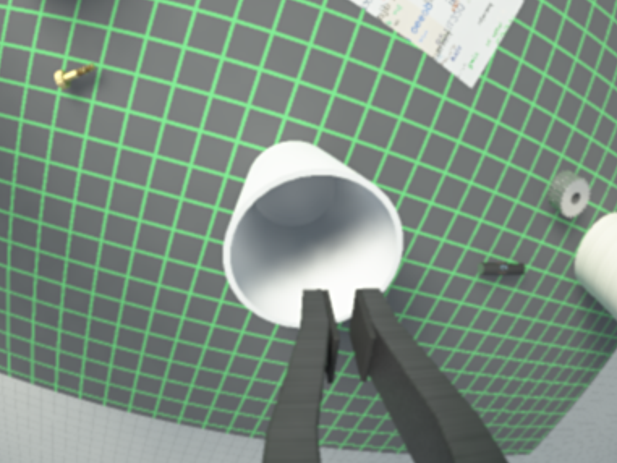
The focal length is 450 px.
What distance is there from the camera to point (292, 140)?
11.08 inches

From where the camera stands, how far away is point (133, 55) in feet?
0.792

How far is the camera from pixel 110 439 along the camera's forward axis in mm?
1344

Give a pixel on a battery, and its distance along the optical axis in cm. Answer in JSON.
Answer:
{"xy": [501, 269], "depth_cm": 34.3}

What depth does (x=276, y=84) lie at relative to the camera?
0.866 feet

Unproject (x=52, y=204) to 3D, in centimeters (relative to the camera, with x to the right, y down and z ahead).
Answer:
(-17.6, -1.8, 27.5)

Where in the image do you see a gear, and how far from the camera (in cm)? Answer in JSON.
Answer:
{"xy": [569, 193], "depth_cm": 31.1}

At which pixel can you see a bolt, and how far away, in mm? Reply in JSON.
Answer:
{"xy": [67, 76], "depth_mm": 232}

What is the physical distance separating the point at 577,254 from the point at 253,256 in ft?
0.985

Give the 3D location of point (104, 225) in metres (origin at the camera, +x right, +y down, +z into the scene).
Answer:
(-0.140, -0.003, 0.288)

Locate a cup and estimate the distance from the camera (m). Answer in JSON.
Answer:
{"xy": [308, 233], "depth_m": 0.296}

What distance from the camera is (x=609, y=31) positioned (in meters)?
0.276

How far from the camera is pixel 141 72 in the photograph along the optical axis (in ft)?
0.810

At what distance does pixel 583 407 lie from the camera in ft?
5.547

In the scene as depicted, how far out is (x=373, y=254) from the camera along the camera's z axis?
24.2cm
